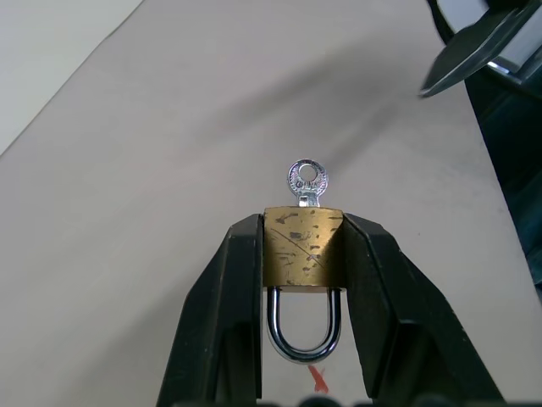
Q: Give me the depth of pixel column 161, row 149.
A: Pixel column 161, row 149 lies at roughly 8.7 in from the camera.
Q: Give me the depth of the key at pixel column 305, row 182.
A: The key at pixel column 305, row 182 lies at roughly 4.1 in from the camera.
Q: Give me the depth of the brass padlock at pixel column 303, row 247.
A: The brass padlock at pixel column 303, row 247 lies at roughly 3.6 in from the camera.
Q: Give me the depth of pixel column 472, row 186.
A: Pixel column 472, row 186 lies at roughly 10.8 in from the camera.
